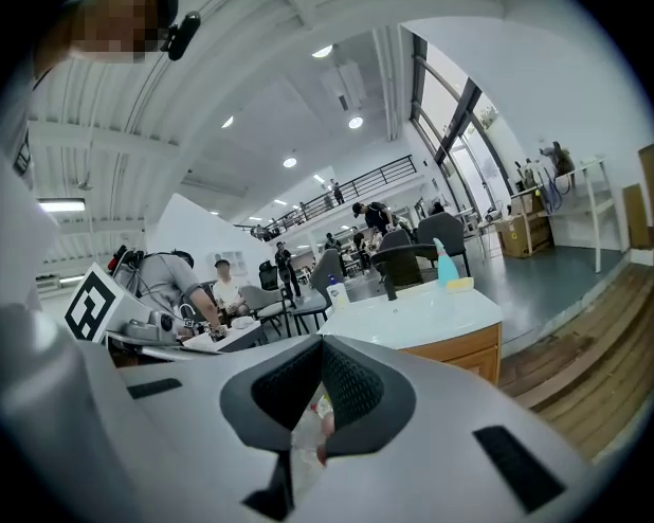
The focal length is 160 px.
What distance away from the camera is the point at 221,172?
472.6 cm

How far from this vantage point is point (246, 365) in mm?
60

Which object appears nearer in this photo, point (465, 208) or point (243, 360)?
point (243, 360)

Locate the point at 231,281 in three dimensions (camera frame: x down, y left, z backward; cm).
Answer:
(28.4, 138.0, -210.3)

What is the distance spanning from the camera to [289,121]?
396.8cm

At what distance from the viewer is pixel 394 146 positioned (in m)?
5.27

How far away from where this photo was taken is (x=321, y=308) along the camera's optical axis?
117.9 centimetres

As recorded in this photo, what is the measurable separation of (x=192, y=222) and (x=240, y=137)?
10.288 ft

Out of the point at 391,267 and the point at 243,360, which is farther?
the point at 391,267

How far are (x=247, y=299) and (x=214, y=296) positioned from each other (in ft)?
3.13

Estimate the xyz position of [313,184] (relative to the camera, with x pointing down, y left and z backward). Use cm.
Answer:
(-327.3, 56.1, -642.5)

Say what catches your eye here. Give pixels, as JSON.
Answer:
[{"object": "cabinet", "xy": [466, 358]}]

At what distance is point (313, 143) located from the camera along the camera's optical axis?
16.867ft

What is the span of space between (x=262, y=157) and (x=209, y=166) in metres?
1.95

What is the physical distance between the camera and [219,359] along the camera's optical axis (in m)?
0.06

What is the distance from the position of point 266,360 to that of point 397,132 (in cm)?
742.8

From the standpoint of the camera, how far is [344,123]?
15.001 ft
